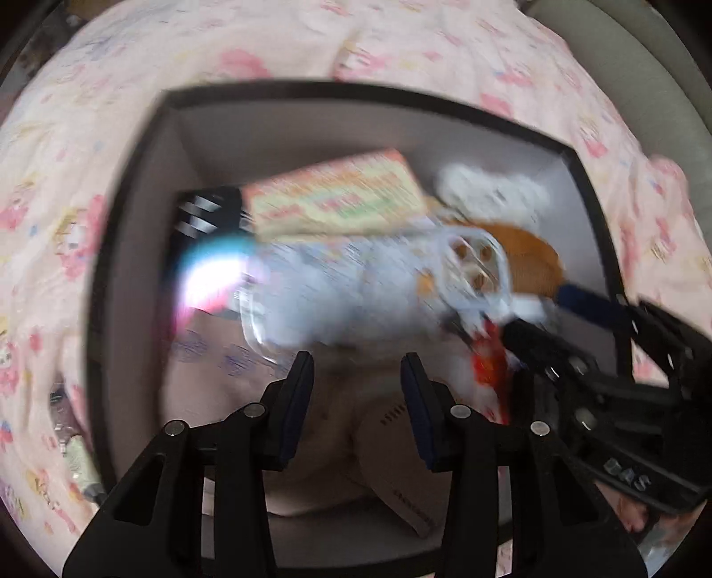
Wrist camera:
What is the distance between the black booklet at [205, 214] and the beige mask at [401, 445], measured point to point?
6.5 inches
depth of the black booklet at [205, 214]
5.6 inches
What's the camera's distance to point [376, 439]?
4.5 inches
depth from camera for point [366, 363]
5.5 inches
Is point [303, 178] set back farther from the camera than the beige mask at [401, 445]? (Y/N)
Y
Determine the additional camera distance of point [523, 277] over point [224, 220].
1.0 inches
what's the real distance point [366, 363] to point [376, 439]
1.6 inches
